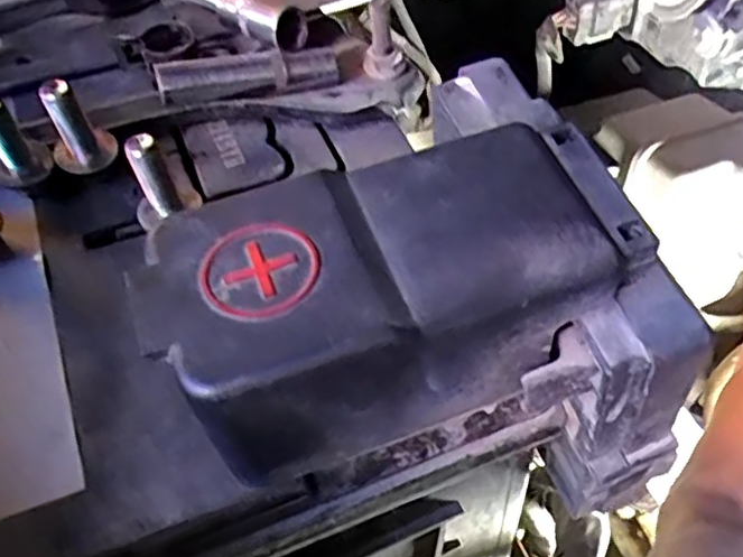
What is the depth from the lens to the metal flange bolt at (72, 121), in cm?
18.1
